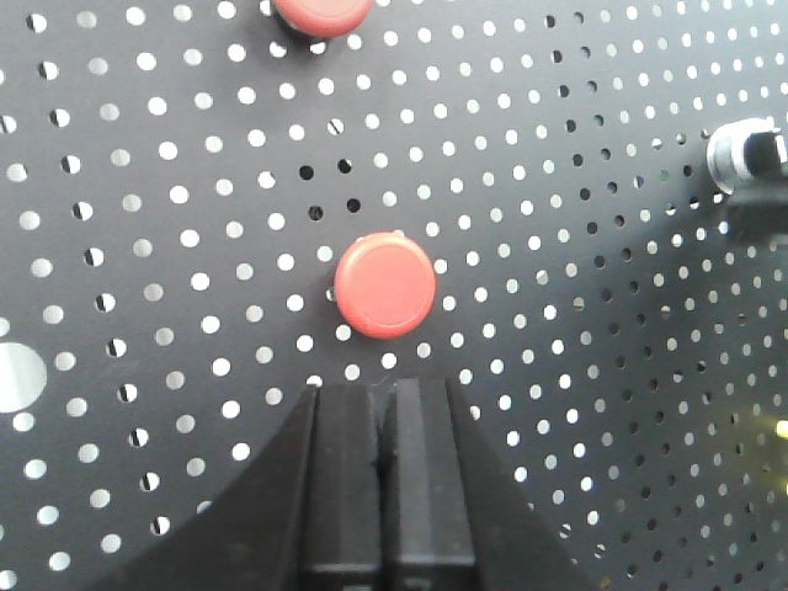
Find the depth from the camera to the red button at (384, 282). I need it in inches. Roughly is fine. 9 in
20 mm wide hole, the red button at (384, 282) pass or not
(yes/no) no
